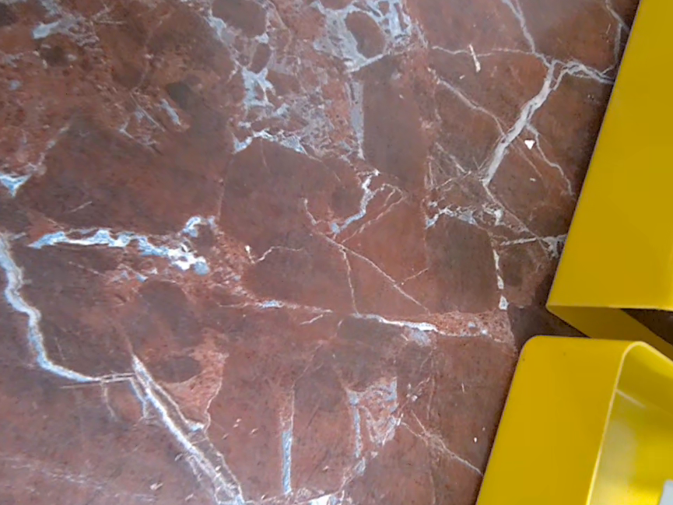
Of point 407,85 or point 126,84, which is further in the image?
point 407,85

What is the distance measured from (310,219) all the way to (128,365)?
0.084m

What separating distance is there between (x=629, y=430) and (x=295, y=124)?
0.752 ft

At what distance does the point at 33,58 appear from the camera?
18.0 cm

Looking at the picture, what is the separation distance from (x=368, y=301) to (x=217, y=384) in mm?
68

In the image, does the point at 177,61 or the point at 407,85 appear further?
the point at 407,85

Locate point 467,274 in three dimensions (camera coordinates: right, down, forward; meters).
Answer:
(0.063, 0.010, 0.244)

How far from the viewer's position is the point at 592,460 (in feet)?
0.632

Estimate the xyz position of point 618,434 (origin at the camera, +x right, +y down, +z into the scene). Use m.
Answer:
(0.152, 0.091, 0.268)

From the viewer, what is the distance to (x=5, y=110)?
0.577 feet

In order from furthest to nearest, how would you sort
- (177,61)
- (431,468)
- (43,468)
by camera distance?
(431,468), (177,61), (43,468)

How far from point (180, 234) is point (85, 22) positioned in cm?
7.4

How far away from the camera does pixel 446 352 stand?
0.775ft

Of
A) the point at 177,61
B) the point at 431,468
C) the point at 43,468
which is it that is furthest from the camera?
the point at 431,468

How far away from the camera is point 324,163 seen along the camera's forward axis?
0.218 m

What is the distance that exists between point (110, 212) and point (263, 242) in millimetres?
54

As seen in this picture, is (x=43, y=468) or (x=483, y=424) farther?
(x=483, y=424)

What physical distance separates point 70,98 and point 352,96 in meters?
0.106

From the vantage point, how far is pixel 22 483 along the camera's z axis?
0.171 m

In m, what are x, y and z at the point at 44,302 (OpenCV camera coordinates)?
(-0.094, 0.015, 0.177)

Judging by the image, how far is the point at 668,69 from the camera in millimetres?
248

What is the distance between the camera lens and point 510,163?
0.258 metres

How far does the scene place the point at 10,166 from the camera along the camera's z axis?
0.576 feet
